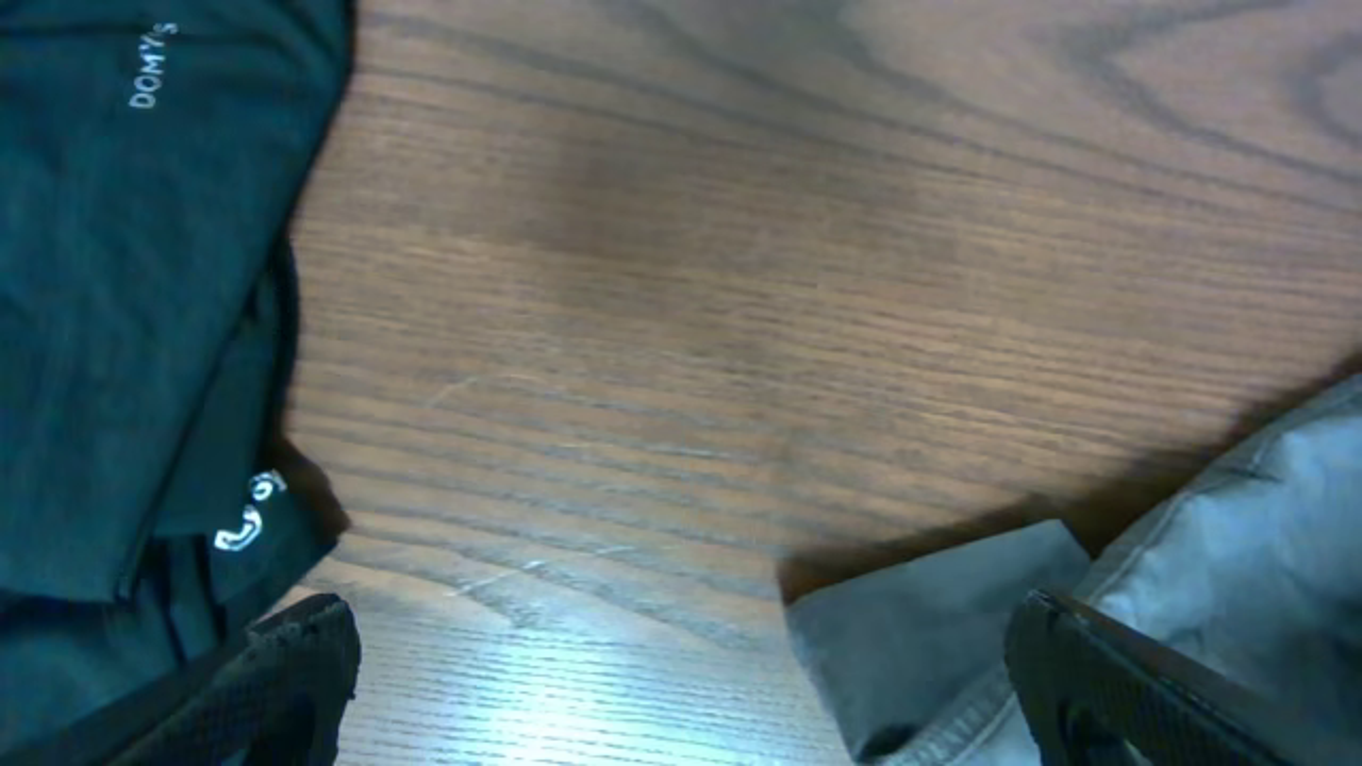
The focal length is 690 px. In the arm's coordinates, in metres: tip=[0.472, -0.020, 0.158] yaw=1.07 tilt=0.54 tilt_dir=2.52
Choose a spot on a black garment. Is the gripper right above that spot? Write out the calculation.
Black garment: at (173, 94)
Where the gripper would land: (650, 509)
Gap right in the image ≈ -0.168 m
Gap up in the image ≈ 0.143 m
Image right, in the arm's axes = (cos(yaw), sin(yaw)) = (cos(1.07), sin(1.07)) = (0.480, 0.877)
Image up, in the arm's axes = (-sin(yaw), cos(yaw)) = (-0.877, 0.480)
Move = gap right * image right + gap up * image up = -0.168 * (0.480, 0.877) + 0.143 * (-0.877, 0.480) = (-0.206, -0.079) m
New position = tip + move = (0.472, -0.020) + (-0.206, -0.079) = (0.266, -0.099) m
Length of the move = sqrt((-0.206)^2 + (-0.079)^2) = 0.221 m
Lined up (within 0.02 m)? 0.221 >= 0.02, so no
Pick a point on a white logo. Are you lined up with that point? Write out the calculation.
White logo: at (154, 41)
Where the gripper would land: (650, 509)
Gap right in the image ≈ -0.176 m
Gap up in the image ≈ 0.161 m
Image right, in the arm's axes = (cos(yaw), sin(yaw)) = (cos(1.07), sin(1.07)) = (0.480, 0.877)
Image up, in the arm's axes = (-sin(yaw), cos(yaw)) = (-0.877, 0.480)
Move = gap right * image right + gap up * image up = -0.176 * (0.480, 0.877) + 0.161 * (-0.877, 0.480) = (-0.226, -0.077) m
New position = tip + move = (0.472, -0.020) + (-0.226, -0.077) = (0.246, -0.097) m
Length of the move = sqrt((-0.226)^2 + (-0.077)^2) = 0.239 m
Lined up (within 0.02 m)? 0.239 >= 0.02, so no
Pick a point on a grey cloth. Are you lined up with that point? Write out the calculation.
Grey cloth: at (1226, 575)
Where the gripper would land: (650, 509)
Gap right in the image ≈ 0.212 m
Gap up in the image ≈ -0.022 m
Image right, in the arm's axes = (cos(yaw), sin(yaw)) = (cos(1.07), sin(1.07)) = (0.480, 0.877)
Image up, in the arm's axes = (-sin(yaw), cos(yaw)) = (-0.877, 0.480)
Move = gap right * image right + gap up * image up = 0.212 * (0.480, 0.877) + (-0.022) * (-0.877, 0.480) = (0.121, 0.175) m
New position = tip + move = (0.472, -0.020) + (0.121, 0.175) = (0.593, 0.155) m
Length of the move = sqrt(0.121^2 + 0.175^2) = 0.213 m
Lined up (within 0.02 m)? 0.213 >= 0.02, so no
